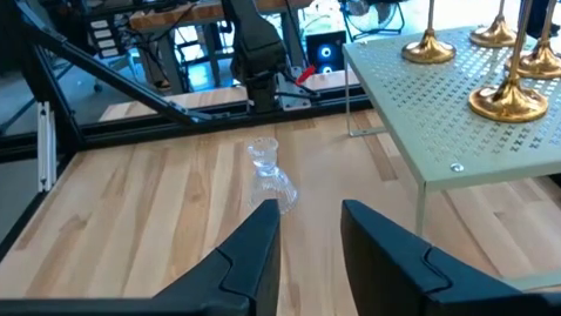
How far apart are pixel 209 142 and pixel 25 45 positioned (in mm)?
322

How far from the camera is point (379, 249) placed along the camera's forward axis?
0.252 feet

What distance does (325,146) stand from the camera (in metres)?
0.62

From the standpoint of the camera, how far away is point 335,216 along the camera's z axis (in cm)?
48.3

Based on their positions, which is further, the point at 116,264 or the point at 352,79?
the point at 352,79

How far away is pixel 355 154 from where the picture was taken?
0.59 metres

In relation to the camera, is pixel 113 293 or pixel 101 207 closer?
pixel 113 293

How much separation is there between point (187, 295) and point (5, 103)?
150.21 inches

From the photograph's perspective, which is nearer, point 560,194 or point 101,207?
point 560,194

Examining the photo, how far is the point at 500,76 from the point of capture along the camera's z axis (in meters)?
0.41

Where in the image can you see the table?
(313, 241)

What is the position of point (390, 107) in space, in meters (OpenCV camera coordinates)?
(0.112, -0.052, 0.389)

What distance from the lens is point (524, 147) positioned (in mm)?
306

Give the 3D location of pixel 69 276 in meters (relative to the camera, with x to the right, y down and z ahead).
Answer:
(-0.255, 0.143, 0.460)

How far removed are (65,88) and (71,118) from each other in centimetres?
9.7

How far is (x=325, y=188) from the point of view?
1.742 feet

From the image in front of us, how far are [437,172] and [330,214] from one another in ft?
0.69

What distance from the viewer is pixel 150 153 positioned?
67.3 cm
